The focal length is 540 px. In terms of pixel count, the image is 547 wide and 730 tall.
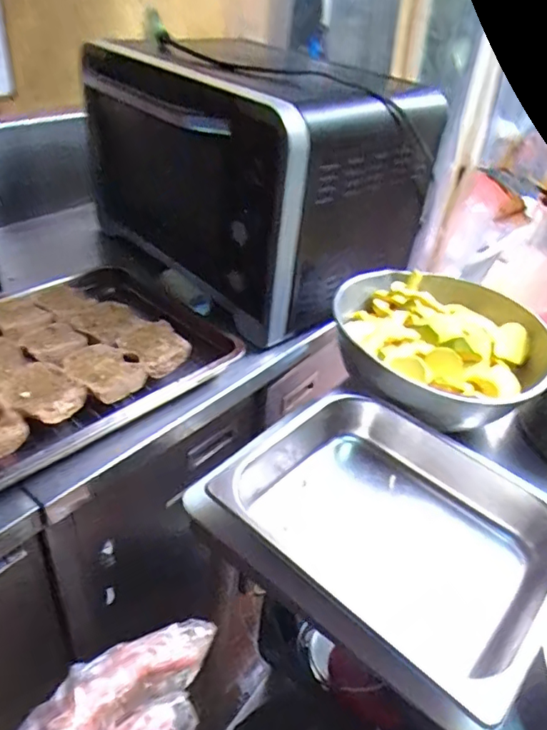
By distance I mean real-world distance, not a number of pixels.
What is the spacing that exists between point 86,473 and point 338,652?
2.319 ft

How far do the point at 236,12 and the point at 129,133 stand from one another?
0.47m

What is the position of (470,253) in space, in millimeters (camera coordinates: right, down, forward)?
(497, -280, 1371)

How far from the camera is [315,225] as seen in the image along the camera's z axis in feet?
2.52

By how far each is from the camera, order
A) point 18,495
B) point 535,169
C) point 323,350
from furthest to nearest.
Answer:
point 323,350, point 535,169, point 18,495

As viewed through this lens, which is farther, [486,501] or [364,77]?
[364,77]

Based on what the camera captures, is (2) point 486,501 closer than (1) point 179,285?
Yes

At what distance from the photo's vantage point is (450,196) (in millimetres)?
887

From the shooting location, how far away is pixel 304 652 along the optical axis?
1.13 metres

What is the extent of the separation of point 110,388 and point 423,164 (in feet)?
1.85

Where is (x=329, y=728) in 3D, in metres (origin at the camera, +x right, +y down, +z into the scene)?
(0.106, 0.688, 1.027)

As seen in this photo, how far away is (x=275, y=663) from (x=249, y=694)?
8.4 cm

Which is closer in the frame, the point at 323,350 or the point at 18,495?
the point at 18,495

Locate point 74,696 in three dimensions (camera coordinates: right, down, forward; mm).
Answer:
(-122, 202, 332)

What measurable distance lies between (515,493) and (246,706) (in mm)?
791

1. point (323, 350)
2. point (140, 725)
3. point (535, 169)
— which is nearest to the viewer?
point (140, 725)

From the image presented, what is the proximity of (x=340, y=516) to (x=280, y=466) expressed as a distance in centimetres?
9.5

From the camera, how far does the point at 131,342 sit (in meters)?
0.74

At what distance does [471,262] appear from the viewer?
139.4 cm

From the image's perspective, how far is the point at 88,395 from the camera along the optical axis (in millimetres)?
660

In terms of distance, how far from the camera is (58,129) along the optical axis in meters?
1.01

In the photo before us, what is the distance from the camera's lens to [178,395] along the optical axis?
2.399ft

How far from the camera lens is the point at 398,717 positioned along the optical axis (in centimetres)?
96.6
